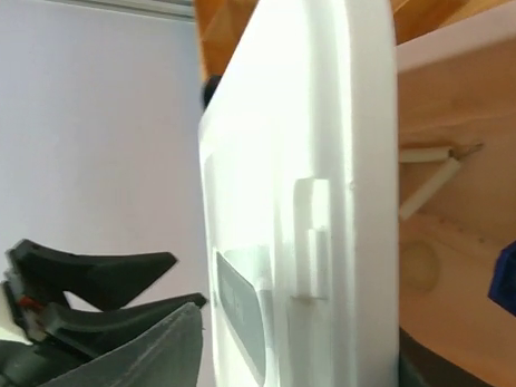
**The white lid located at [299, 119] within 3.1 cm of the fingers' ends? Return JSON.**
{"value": false}

